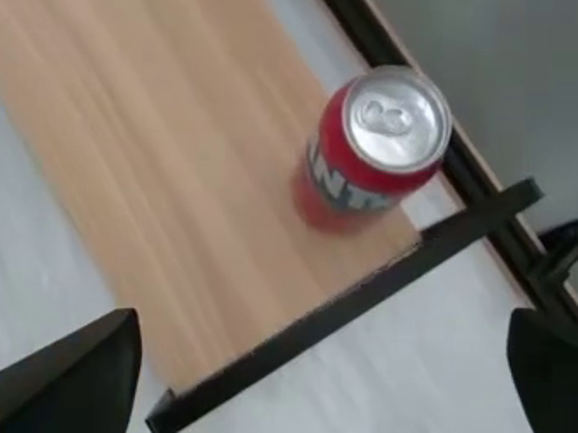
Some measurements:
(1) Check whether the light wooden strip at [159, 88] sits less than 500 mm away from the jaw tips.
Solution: Yes
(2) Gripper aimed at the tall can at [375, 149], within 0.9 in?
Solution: No
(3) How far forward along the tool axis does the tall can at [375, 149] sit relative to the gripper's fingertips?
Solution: 17 cm
